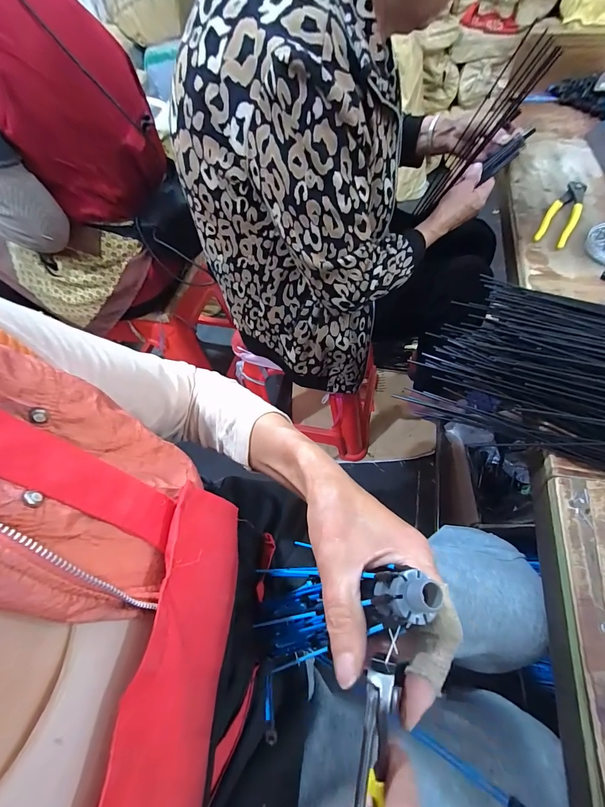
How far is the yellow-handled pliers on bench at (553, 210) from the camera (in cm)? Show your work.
Edges: (586, 187), (555, 249)
Actual size ≈ 11.0 cm
Size in pixels = √((586 - 555)² + (249 - 187)²) = 69 px
Focal length ≈ 340 px
Distance = focal length · actual size / size in pixels = 340 · 11.0 / 69 = 54.2 cm
